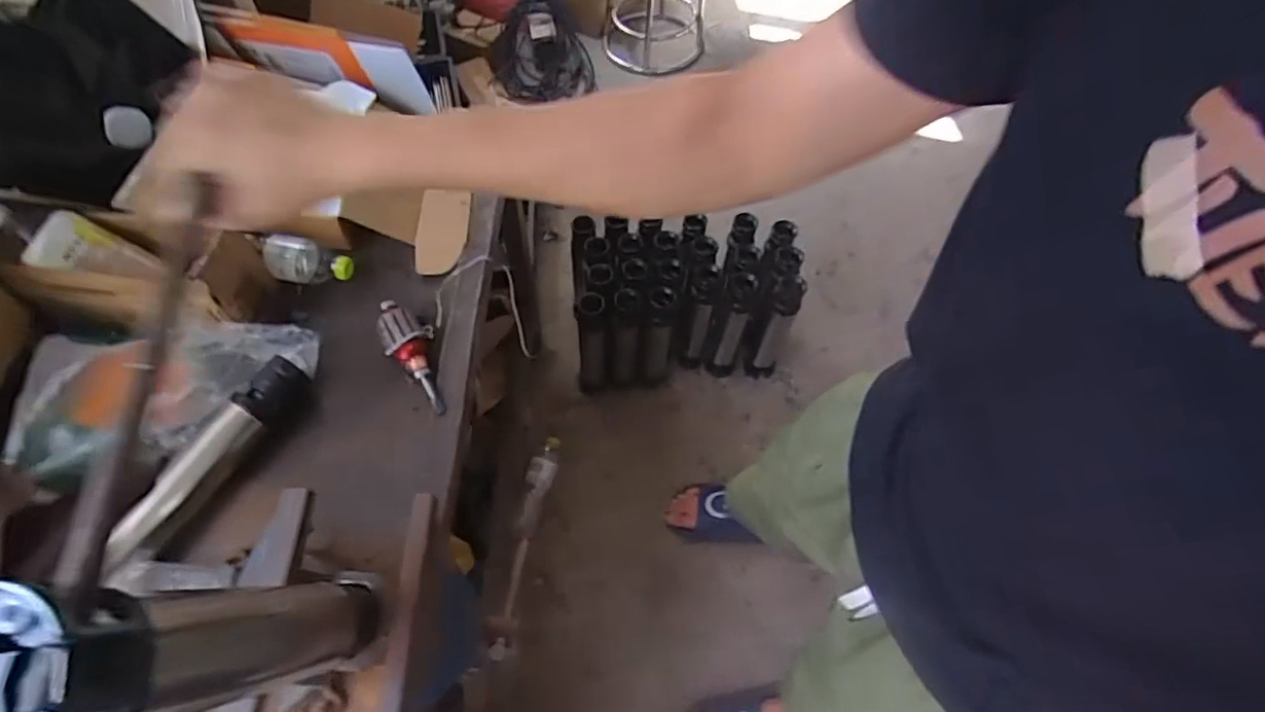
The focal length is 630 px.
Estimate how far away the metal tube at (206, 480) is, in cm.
72.5
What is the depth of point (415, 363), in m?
0.805
